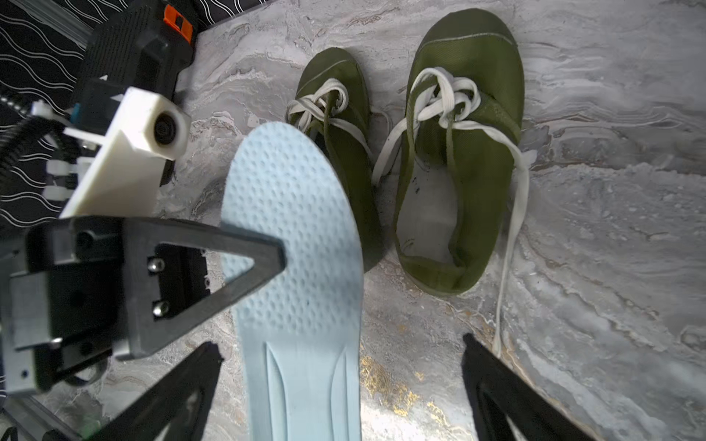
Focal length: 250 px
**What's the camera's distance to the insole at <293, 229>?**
approximately 13.6 centimetres

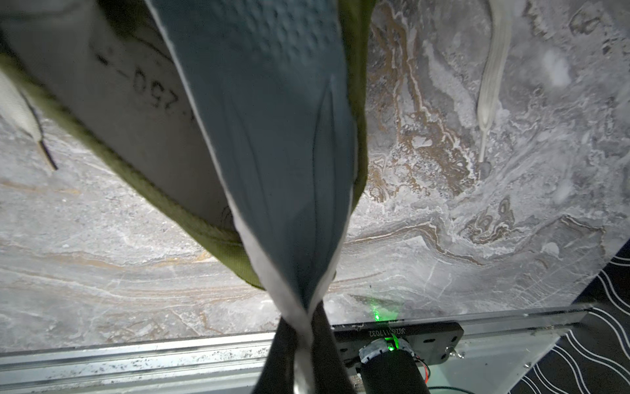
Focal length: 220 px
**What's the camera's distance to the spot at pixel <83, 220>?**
approximately 15.1 centimetres

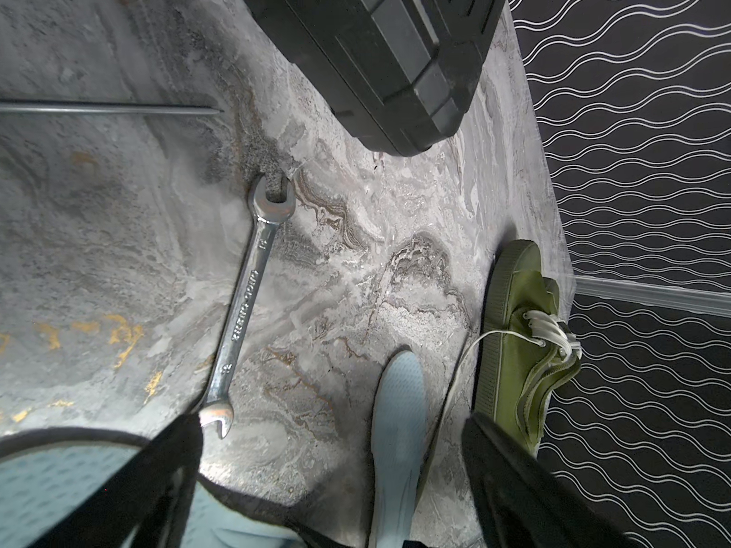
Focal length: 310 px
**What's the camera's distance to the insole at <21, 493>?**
approximately 11.7 centimetres

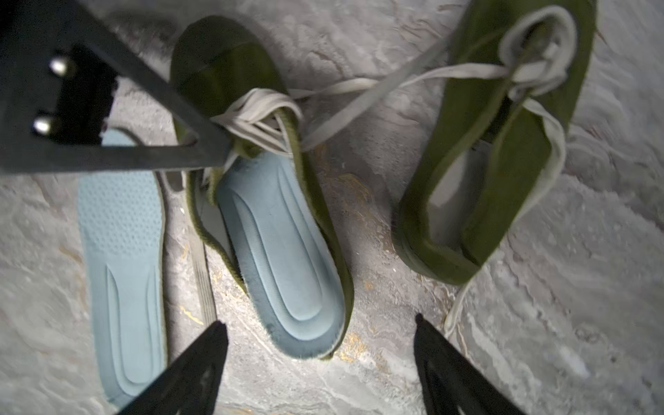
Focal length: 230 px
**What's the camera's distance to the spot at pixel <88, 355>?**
approximately 22.3 centimetres

